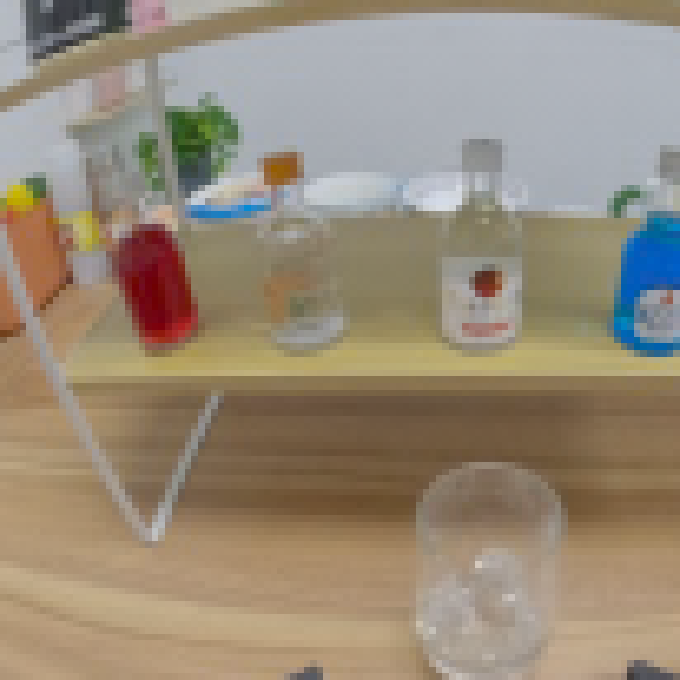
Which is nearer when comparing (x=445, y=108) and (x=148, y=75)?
(x=148, y=75)

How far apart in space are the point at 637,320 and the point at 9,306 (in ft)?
2.510

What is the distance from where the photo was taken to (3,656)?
326 mm

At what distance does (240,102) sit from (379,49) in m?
0.555

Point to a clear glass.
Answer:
[485, 577]

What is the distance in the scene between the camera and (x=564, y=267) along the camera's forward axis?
33.4 centimetres

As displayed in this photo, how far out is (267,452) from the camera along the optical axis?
46.7cm

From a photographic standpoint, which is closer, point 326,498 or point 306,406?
point 326,498

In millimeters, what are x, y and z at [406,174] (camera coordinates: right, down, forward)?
(226, -620, 2092)

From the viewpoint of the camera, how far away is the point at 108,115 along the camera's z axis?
1.291 meters

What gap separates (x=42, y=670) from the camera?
12.48 inches

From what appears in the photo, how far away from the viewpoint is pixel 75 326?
711 millimetres

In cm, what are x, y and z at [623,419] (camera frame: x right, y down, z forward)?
(23.3, 6.4, 43.2)

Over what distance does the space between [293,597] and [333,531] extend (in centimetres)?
5.9

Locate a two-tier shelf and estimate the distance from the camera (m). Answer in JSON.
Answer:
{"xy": [392, 359], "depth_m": 0.277}

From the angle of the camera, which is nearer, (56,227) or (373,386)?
(373,386)

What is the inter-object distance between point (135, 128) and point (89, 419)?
1.384 m

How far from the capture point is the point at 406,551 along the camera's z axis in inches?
14.36

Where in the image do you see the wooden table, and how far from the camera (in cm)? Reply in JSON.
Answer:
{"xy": [122, 617], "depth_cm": 35.1}

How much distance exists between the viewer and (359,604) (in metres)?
0.338
